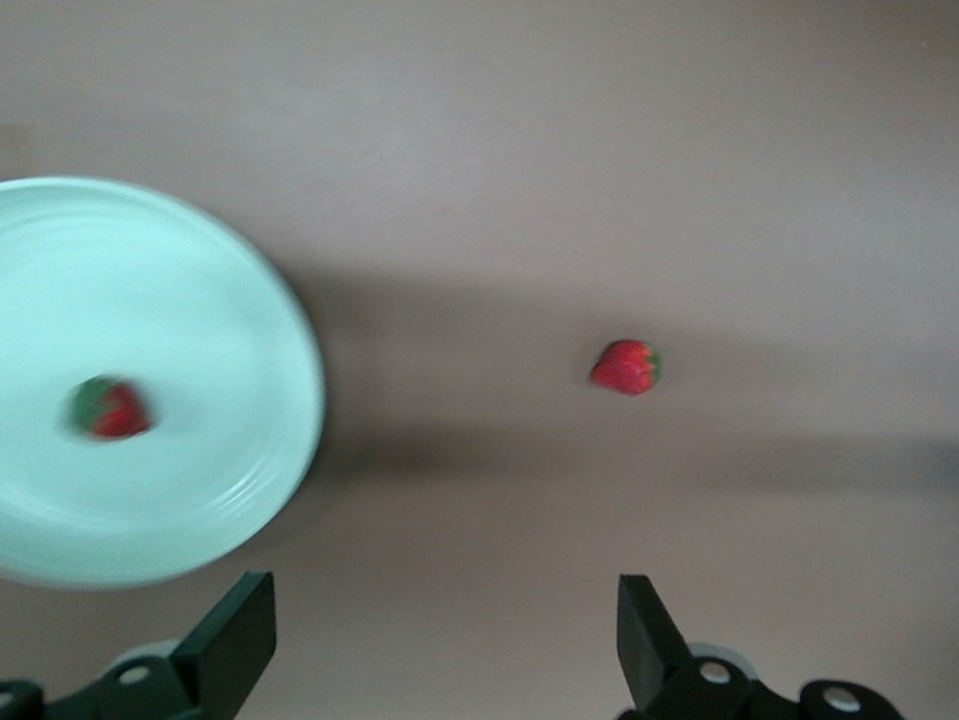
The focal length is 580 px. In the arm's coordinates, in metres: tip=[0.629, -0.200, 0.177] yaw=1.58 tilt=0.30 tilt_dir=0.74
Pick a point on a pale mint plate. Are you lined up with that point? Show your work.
Pale mint plate: at (180, 299)
Spot straight below the gripper: (401, 385)
Error right in the image ≈ -0.105 m
Error up in the image ≈ 0.057 m
Image right, in the arm's axes = (cos(yaw), sin(yaw)) = (cos(1.58), sin(1.58)) = (-0.009, 1.000)
Image up, in the arm's axes = (-sin(yaw), cos(yaw)) = (-1.000, -0.009)
Move = error right × image right + error up × image up = -0.105 × (-0.009, 1.000) + 0.057 × (-1.000, -0.009) = (-0.056, -0.106) m
New position = tip + move = (0.629, -0.200) + (-0.056, -0.106) = (0.573, -0.306) m
Distance to move = √((-0.056)² + (-0.106)²) = 0.120 m
Lined up (within 0.02 m)? 0.120 ≥ 0.02, so no
